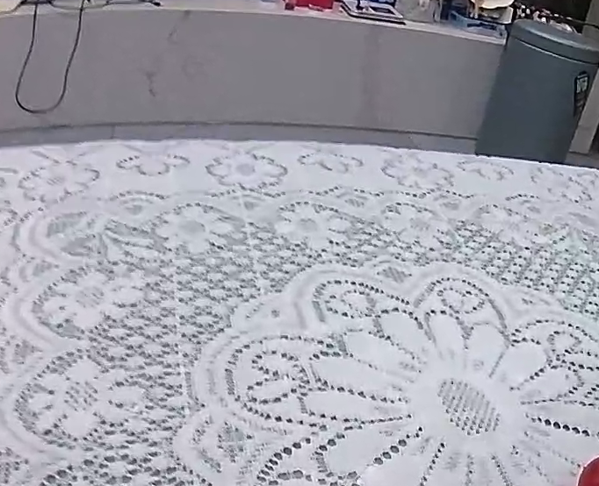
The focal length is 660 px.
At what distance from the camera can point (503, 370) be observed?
0.321 m

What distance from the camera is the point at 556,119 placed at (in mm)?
1605

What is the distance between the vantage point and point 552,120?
5.277 ft

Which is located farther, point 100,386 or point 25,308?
point 25,308

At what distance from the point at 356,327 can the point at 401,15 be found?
63.02 inches

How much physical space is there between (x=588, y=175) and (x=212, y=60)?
1.215 metres

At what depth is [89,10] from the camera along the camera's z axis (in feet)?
4.921

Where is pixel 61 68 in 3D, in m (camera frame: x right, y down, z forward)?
(-0.614, -0.457, 1.551)

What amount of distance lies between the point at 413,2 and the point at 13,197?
1.569 m

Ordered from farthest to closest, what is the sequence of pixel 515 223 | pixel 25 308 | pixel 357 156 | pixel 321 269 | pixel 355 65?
pixel 355 65 → pixel 357 156 → pixel 515 223 → pixel 321 269 → pixel 25 308

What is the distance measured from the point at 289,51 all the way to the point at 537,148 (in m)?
0.696

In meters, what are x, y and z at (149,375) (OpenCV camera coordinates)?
(-0.070, 0.058, 0.293)

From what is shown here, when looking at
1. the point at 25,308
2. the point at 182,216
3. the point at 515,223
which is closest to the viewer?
the point at 25,308

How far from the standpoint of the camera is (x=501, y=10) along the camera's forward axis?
181.9 centimetres

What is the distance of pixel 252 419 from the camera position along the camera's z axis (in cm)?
27.4

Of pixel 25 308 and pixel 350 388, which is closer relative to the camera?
pixel 350 388

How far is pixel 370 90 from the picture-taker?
1.748 metres

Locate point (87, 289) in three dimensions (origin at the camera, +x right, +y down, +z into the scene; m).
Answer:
(-0.117, 0.020, 0.347)

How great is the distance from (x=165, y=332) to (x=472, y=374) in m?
0.156

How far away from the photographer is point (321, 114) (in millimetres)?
1756

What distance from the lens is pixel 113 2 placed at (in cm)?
156.6

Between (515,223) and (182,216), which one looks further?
(515,223)

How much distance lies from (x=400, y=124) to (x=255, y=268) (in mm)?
1503
